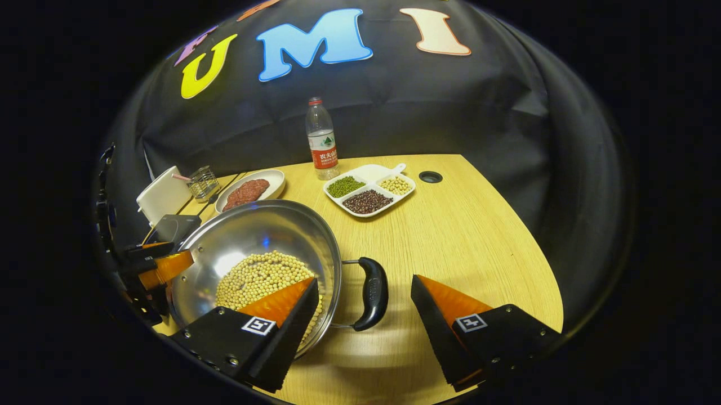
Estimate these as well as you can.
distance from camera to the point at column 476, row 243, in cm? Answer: It's 22.2 cm away.
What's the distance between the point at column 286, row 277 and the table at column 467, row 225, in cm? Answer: I'd say 28.3 cm.
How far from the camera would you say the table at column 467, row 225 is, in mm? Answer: Estimated at 255 mm.
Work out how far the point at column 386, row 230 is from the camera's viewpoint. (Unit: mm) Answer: Estimated at 275 mm.
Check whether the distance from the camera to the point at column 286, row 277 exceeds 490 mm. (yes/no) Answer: No.
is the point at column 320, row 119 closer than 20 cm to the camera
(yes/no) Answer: No.
